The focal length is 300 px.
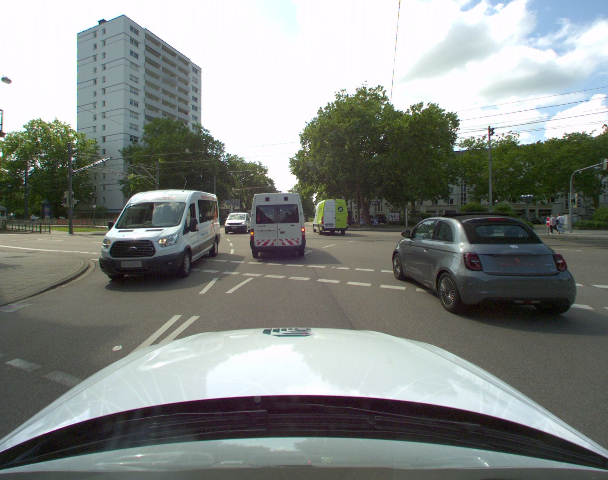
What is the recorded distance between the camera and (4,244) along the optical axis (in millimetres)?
16727

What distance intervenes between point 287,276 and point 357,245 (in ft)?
25.2

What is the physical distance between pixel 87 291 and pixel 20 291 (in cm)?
132

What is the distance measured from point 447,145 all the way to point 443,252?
35.8 meters

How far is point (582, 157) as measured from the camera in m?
52.7

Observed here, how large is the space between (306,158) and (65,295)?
35.5m

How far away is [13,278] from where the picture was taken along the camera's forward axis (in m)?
6.99

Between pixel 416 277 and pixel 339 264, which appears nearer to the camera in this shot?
pixel 416 277

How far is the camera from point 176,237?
24.9 ft

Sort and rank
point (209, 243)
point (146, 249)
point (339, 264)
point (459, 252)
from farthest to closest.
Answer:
1. point (209, 243)
2. point (339, 264)
3. point (146, 249)
4. point (459, 252)

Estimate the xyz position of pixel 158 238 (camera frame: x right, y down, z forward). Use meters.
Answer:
(-3.61, -0.04, 7.09)

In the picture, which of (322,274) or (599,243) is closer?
(322,274)

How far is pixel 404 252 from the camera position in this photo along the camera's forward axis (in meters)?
6.67

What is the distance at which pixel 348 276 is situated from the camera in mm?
7358

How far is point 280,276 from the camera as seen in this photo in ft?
24.5

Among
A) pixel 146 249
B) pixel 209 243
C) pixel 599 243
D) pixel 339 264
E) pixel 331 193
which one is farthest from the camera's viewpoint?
pixel 331 193

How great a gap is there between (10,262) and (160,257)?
672cm

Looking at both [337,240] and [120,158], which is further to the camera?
[120,158]

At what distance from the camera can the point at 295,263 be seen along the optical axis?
9.87 meters

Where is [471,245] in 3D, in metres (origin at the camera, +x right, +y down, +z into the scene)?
(2.45, 0.06, 4.59)

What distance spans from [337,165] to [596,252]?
2646 centimetres

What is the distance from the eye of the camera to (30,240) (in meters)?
19.6

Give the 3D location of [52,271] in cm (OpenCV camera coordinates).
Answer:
(-707, 89, 791)
